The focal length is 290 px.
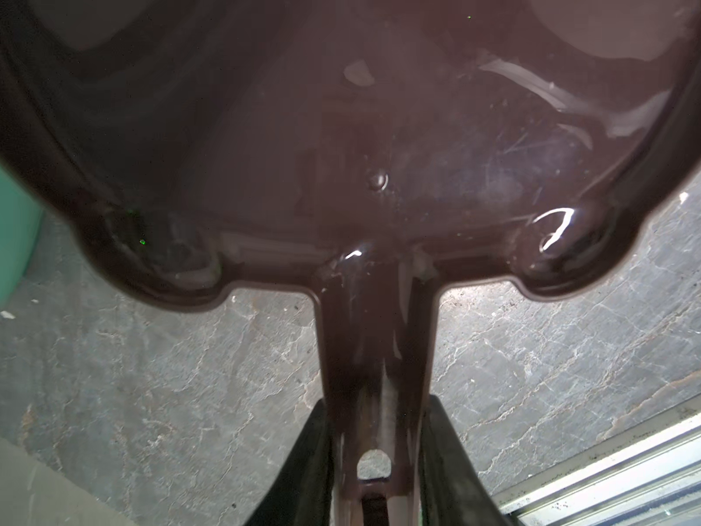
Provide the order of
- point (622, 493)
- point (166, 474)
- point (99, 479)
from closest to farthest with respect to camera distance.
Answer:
point (622, 493) → point (166, 474) → point (99, 479)

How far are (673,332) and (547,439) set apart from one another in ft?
0.36

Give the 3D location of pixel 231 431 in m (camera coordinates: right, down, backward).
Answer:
(-0.101, 0.134, -0.270)

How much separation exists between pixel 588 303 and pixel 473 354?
77mm

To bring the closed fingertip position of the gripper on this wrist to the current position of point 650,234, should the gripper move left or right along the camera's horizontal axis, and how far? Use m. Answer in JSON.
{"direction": "right", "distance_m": 0.160}

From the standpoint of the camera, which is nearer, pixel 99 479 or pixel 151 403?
pixel 151 403

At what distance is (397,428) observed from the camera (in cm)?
7.5

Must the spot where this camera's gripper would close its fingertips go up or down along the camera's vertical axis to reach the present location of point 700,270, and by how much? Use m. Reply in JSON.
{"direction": "up", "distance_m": 0.042}

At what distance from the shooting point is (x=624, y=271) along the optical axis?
0.16m

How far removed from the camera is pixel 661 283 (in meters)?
0.16

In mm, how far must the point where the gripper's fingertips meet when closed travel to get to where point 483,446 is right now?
185

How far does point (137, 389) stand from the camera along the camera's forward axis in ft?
0.89

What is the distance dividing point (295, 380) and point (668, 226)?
10.10 inches

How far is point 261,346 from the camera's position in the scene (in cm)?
22.8

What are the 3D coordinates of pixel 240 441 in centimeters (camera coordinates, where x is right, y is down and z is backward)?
(-9.4, 14.4, -27.3)

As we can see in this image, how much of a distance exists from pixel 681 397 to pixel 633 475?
0.07m

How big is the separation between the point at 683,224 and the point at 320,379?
9.64 inches

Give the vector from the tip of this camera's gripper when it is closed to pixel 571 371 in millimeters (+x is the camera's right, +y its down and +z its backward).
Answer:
(142, 22, -94)

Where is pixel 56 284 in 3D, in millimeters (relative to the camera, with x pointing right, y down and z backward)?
(-215, 14, -240)

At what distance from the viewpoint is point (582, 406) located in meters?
0.20

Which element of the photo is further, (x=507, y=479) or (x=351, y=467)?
(x=507, y=479)

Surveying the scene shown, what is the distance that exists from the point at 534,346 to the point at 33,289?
366mm

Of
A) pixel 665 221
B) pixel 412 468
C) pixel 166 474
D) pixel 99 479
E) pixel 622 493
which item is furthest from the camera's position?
pixel 99 479

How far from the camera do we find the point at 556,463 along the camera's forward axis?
222 millimetres

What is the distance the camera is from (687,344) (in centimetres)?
16.8

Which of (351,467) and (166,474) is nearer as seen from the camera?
(351,467)

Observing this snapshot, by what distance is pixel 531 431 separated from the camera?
0.702 ft
